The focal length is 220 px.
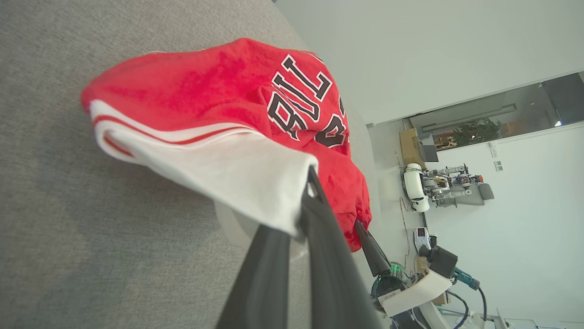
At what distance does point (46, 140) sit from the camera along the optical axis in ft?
0.37

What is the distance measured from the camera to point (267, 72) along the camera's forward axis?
20.5cm

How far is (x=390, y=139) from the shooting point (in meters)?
3.20

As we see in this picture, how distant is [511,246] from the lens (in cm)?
295.6

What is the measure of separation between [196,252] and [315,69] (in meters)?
0.21

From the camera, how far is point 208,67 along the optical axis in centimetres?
15.8

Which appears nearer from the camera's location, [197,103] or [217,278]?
[197,103]

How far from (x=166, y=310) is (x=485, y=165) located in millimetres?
4502

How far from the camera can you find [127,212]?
0.14 meters

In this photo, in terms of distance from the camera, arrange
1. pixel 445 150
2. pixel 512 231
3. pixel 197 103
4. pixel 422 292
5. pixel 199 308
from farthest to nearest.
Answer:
1. pixel 445 150
2. pixel 512 231
3. pixel 422 292
4. pixel 199 308
5. pixel 197 103

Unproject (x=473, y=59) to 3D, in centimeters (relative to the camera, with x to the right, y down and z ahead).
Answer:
(73.2, -39.6, 86.5)

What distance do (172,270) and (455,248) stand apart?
418.2cm

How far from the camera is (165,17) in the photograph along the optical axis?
0.18 meters

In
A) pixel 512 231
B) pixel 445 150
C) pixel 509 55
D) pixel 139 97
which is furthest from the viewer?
pixel 445 150

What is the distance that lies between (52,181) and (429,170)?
152.40 inches

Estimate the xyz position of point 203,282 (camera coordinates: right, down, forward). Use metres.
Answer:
(-0.072, 0.101, 0.178)

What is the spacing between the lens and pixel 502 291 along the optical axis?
9.265ft

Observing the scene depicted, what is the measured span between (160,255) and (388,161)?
3.00 meters

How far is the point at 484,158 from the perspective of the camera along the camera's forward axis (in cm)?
343.3

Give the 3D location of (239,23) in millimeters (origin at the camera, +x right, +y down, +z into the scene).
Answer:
(-62, -158, 258)

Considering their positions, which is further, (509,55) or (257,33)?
(509,55)

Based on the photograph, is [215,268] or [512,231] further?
[512,231]

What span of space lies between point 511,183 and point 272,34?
14.402ft
